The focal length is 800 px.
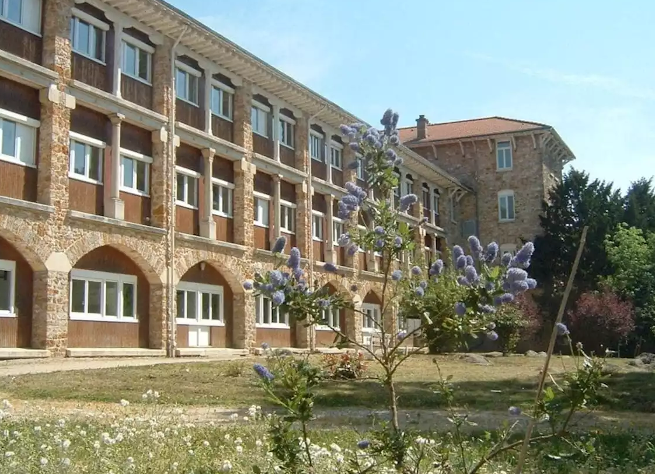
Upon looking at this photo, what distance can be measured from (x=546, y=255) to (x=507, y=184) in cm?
558

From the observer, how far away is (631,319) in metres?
38.1

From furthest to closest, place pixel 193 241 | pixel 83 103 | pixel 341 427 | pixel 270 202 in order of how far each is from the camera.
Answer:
pixel 270 202 → pixel 193 241 → pixel 83 103 → pixel 341 427

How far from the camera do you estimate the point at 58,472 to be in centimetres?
502

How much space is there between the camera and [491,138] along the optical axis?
156 feet

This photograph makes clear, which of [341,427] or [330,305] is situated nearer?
[330,305]

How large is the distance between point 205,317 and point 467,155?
86.3 ft

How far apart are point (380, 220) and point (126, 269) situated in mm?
19597

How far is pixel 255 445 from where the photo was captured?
628 centimetres

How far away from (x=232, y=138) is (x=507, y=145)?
24.1 metres

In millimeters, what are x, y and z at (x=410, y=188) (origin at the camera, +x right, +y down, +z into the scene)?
(4419, -2594, 42803)

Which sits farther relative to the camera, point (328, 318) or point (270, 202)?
point (270, 202)

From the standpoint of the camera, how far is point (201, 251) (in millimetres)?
25786

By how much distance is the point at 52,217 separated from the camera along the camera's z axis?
785 inches

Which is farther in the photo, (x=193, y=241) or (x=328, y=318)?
(x=193, y=241)

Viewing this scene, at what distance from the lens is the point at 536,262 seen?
4449cm

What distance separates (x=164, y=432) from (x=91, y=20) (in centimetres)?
1788

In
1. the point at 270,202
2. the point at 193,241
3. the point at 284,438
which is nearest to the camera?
the point at 284,438

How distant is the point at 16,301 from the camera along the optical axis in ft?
64.2

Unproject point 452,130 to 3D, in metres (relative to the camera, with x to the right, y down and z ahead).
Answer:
(7.98, -6.81, 50.92)

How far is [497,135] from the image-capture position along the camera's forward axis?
4725 cm

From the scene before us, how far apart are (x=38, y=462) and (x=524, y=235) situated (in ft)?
145

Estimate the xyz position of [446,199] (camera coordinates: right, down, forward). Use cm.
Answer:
(709, -227, 4779)
